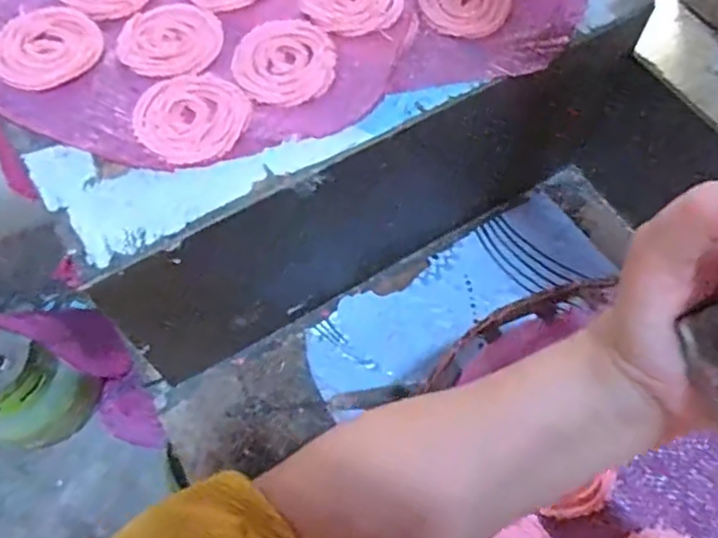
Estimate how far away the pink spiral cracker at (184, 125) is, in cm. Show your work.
Edges: (131, 118), (250, 118)
Real span ≈ 8.7 cm
Apparent span = 250 − 131 = 119 px
Focal length ≈ 630 px
Distance from the camera = focal length × real span / apparent span = 630 × 8.7 / 119 = 46.1 cm
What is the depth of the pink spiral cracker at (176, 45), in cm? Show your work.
Edges: (115, 50), (223, 34)
Real span ≈ 8.6 cm
Apparent span = √((223 − 115)² + (50 − 34)²) = 109 px
Distance from the camera = focal length × real span / apparent span = 630 × 8.6 / 109 = 49.7 cm
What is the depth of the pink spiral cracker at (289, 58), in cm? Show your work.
Edges: (231, 62), (336, 61)
Real span ≈ 8.2 cm
Apparent span = √((336 − 231)² + (62 − 61)²) = 105 px
Distance from the camera = focal length × real span / apparent span = 630 × 8.2 / 105 = 49.2 cm
